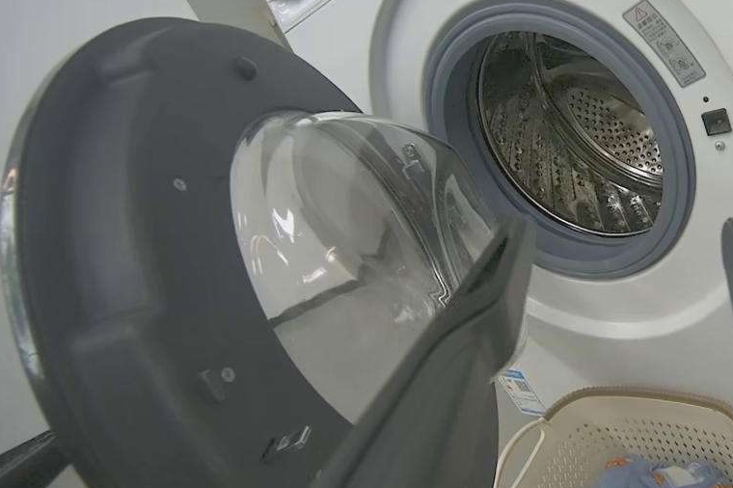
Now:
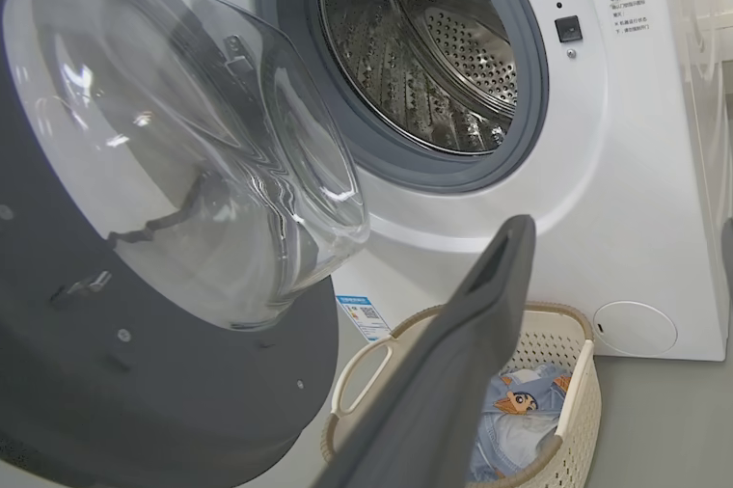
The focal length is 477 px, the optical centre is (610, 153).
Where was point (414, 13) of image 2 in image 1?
[557, 94]
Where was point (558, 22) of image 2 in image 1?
[705, 116]
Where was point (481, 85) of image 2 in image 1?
[620, 156]
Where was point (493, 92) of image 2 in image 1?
[632, 161]
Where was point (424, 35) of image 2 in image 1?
[567, 113]
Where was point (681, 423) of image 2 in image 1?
out of view
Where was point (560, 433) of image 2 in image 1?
out of view
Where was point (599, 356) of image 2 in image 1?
out of view
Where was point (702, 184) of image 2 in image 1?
out of view
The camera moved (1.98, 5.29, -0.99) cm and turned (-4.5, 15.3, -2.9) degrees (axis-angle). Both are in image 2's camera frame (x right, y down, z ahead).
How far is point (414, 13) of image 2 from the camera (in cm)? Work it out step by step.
Same point in image 1: (557, 94)
Lens distortion: small
Without the rotation = (557, 94) rotated by (4.5, -15.3, 2.9) degrees = (423, 44)
Parallax in y = 44 − 13 = 31 px
Pixels from centre = 44 − 153 = -109 px
Depth = (focal length × move down − pixels from centre × move ahead) / parallax = (477 × 5.29 − (-109) × (-0.99)) / 31 = (2523.33 − 107.91) / 31 = 2415.42 / 31 = 77.9 cm
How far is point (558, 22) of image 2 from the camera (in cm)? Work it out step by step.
Same point in image 1: (705, 116)
Lens distortion: small
Without the rotation = (705, 116) rotated by (4.5, -15.3, 2.9) degrees = (579, 80)
Parallax in y = 80 − 22 = 58 px
Pixels from centre = 80 − 153 = -73 px
Depth = (focal length × move down − pixels from centre × move ahead) / parallax = (477 × 5.29 − (-73) × (-0.99)) / 58 = (2523.33 − 72.27) / 58 = 2451.06 / 58 = 42.3 cm
